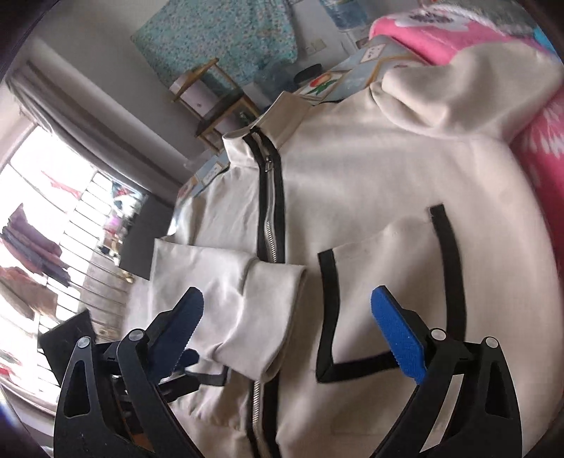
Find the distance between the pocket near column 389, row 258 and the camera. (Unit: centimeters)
12.1 centimeters

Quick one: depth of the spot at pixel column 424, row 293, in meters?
0.102 meters

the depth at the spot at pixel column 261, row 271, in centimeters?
18.7 centimeters

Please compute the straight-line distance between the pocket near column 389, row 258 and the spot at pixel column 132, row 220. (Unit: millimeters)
1547 millimeters

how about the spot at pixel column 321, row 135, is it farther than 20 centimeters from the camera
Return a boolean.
true

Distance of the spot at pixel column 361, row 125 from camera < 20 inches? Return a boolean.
true

